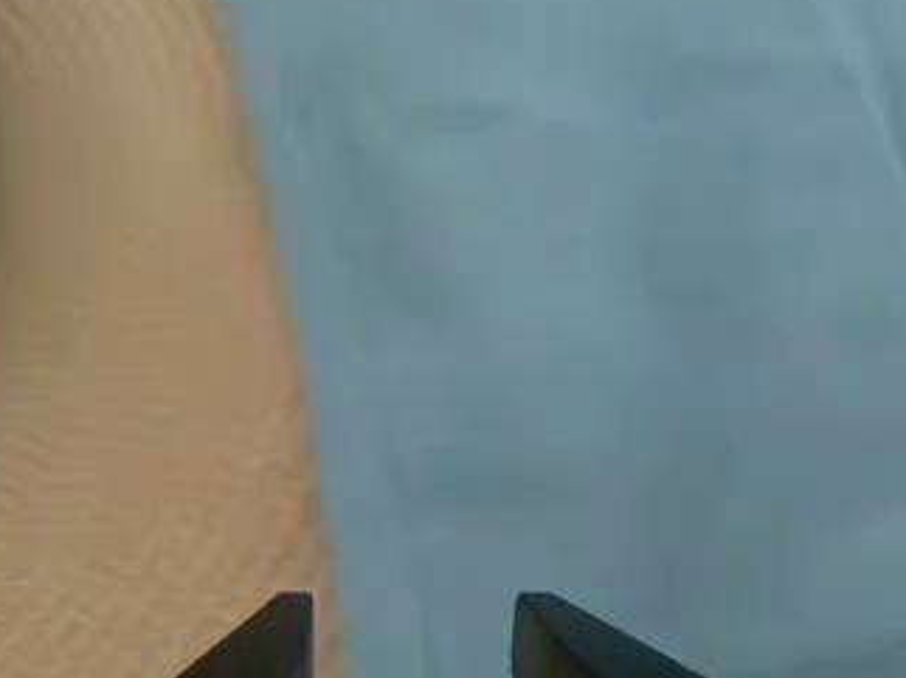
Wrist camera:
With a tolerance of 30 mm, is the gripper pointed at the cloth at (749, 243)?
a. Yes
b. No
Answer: b. No
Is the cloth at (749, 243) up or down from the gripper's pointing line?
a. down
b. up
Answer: b. up
